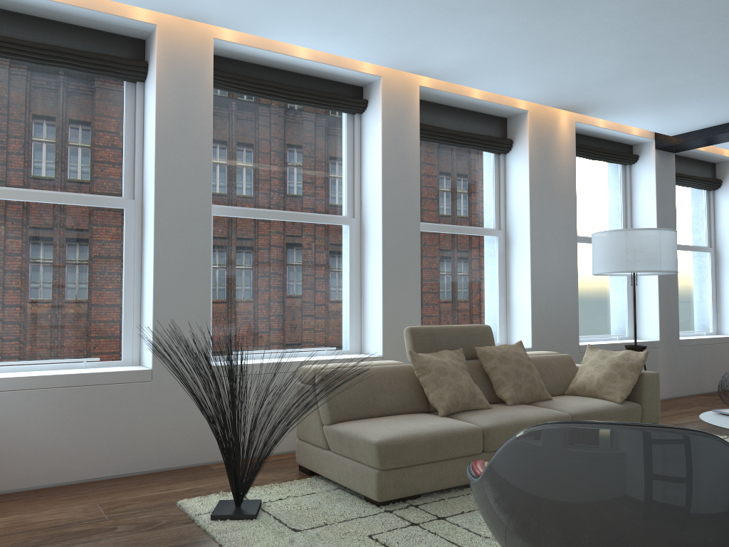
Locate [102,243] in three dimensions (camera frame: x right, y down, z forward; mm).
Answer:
(-1811, -204, 4357)

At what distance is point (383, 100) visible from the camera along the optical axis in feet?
17.3

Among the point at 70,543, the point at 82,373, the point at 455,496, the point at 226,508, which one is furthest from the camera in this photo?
the point at 82,373

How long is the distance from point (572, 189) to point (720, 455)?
543 cm

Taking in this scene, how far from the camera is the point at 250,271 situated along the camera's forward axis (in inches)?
194

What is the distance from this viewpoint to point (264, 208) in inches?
199

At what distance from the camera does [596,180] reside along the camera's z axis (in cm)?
732

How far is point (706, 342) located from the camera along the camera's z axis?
25.4ft

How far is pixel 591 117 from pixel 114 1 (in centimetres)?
486

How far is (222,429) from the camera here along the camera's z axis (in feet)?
10.6

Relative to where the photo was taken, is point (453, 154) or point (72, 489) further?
point (453, 154)

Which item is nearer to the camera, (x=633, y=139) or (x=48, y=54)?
(x=48, y=54)

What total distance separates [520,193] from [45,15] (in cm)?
432

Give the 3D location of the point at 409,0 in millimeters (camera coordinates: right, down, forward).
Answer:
(282, -1705, 3943)

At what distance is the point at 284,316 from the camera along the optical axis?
200 inches

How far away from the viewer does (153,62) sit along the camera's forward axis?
4.34 meters

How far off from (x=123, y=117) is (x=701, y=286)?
7385 millimetres

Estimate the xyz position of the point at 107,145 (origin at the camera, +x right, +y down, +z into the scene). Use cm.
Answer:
(-180, -90, 444)

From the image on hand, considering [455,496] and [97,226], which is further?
[97,226]

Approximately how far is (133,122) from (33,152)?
2.28ft

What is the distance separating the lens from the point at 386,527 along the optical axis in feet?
10.1

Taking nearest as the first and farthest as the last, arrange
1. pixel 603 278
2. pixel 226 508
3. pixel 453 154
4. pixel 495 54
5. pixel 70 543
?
pixel 70 543 < pixel 226 508 < pixel 495 54 < pixel 453 154 < pixel 603 278

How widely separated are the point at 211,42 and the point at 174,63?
335mm
